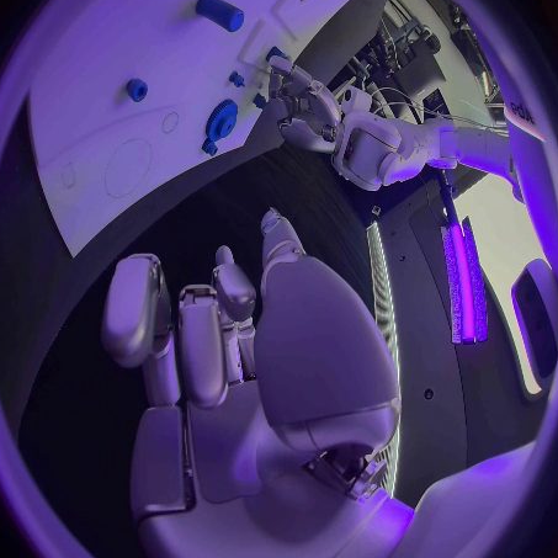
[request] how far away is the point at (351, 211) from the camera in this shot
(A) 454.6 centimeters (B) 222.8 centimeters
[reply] B
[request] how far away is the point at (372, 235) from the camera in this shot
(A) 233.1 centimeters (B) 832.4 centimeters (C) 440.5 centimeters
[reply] A
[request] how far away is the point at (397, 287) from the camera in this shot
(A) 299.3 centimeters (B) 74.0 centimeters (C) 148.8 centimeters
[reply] C
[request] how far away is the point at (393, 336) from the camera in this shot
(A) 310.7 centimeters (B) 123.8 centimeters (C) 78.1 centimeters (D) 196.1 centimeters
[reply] B
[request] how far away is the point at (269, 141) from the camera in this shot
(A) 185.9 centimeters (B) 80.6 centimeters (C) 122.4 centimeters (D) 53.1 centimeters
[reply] D
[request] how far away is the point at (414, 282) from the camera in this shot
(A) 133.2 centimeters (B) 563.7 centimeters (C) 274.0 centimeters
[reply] A
